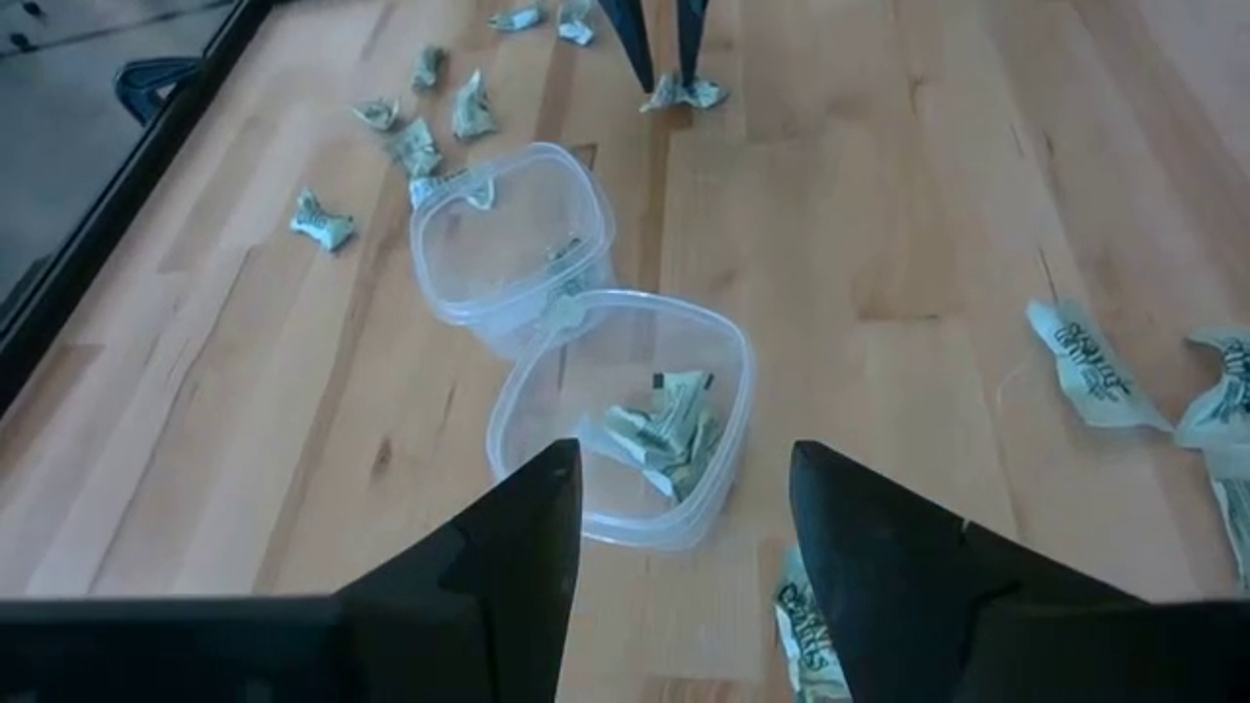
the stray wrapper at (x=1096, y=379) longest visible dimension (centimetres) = 5.6
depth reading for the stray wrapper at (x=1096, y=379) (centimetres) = 22.3
